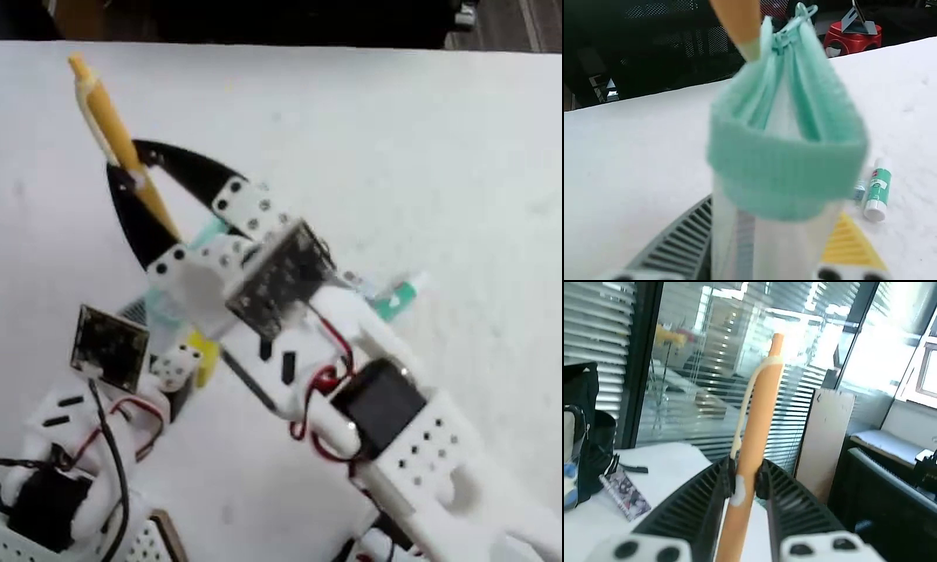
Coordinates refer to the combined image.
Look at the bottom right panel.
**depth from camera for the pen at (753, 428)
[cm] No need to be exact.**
around 12 cm

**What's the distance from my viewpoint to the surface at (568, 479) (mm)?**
around 403 mm

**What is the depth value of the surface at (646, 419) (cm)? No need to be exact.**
around 69 cm

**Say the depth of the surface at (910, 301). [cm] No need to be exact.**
around 134 cm

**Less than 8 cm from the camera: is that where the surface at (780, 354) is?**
no

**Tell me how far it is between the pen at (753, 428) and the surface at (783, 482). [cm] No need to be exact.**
around 3 cm

